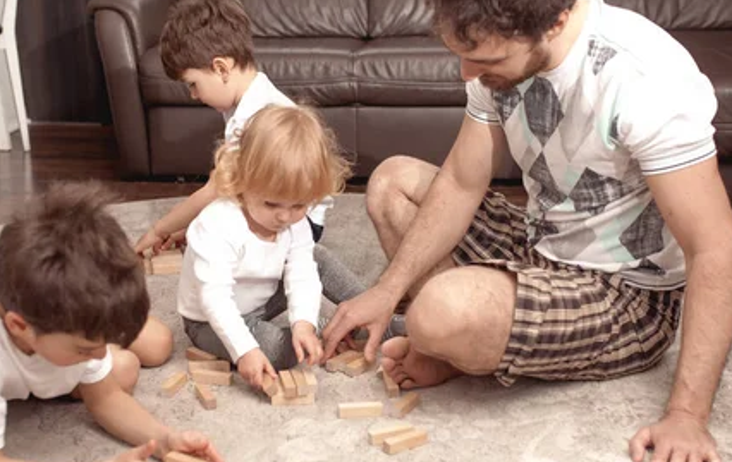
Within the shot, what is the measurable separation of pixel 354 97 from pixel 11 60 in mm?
1603

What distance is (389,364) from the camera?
2079 mm

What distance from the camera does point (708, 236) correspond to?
172cm

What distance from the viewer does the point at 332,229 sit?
123 inches

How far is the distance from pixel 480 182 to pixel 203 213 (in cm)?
57

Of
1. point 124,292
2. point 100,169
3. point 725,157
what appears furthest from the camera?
point 100,169

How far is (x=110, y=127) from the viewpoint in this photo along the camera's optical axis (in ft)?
15.9

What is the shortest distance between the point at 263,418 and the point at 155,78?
199 cm

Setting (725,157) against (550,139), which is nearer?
(550,139)

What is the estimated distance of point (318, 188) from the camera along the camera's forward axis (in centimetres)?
195

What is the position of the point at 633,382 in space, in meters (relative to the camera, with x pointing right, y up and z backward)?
(0.54, -0.31, -2.07)

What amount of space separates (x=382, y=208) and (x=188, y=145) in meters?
1.63

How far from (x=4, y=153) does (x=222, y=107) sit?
6.60 feet

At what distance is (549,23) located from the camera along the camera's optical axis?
5.49 ft

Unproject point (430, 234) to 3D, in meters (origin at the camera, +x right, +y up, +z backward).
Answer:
(0.13, -0.01, -2.11)

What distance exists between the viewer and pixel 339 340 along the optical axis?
6.72 feet

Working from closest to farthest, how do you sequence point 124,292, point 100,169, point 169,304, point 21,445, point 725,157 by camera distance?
point 124,292 < point 21,445 < point 169,304 < point 725,157 < point 100,169

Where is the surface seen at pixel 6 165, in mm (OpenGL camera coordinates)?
(-1461, 265, -4134)

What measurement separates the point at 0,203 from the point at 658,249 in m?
2.44

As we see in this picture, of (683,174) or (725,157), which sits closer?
(683,174)

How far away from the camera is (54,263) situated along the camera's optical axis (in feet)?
4.74

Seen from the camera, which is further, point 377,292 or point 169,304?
point 169,304

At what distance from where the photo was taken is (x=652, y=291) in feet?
6.50
